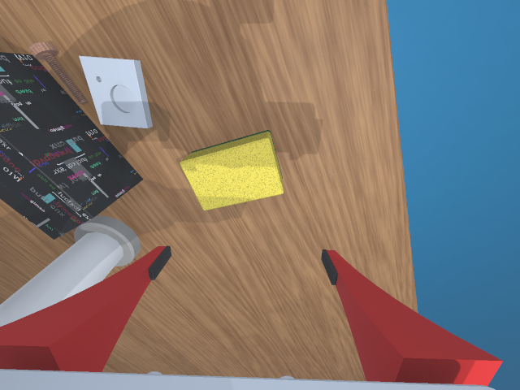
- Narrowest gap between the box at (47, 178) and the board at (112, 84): 0.6 inches
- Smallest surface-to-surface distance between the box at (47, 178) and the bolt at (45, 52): 0.4 inches
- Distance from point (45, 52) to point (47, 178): 4.8 inches
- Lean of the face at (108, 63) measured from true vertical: 90 degrees
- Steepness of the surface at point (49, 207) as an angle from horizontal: 0 degrees
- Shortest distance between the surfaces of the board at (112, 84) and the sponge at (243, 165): 2.0 inches
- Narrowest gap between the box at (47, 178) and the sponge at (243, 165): 3.1 inches
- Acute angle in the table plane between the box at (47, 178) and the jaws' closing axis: 61 degrees
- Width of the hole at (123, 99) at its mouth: 1.0 inches
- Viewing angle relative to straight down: 30 degrees
